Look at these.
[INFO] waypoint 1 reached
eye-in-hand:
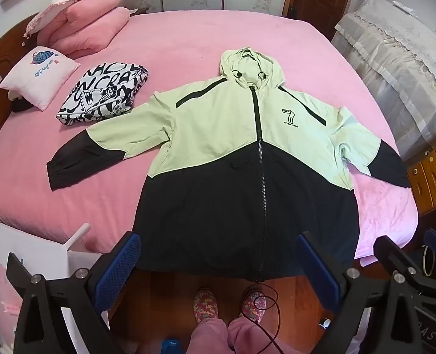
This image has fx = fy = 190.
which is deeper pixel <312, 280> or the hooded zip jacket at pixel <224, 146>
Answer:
the hooded zip jacket at pixel <224, 146>
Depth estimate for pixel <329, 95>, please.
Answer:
~67.7 centimeters
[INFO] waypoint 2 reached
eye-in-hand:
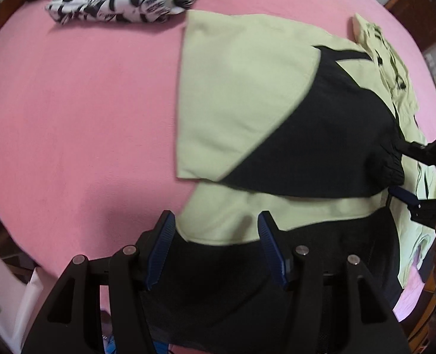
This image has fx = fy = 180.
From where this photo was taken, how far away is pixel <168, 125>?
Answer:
~15.5 centimeters
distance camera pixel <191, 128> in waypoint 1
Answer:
~54.5 centimeters
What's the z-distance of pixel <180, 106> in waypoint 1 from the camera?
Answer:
~58.7 centimeters
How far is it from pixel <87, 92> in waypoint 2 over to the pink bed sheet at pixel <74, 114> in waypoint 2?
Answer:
~2.8 centimeters
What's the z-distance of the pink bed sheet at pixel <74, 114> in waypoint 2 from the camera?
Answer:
~14.7 centimeters
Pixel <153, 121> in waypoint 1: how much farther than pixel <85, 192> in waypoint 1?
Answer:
~9.5 centimeters
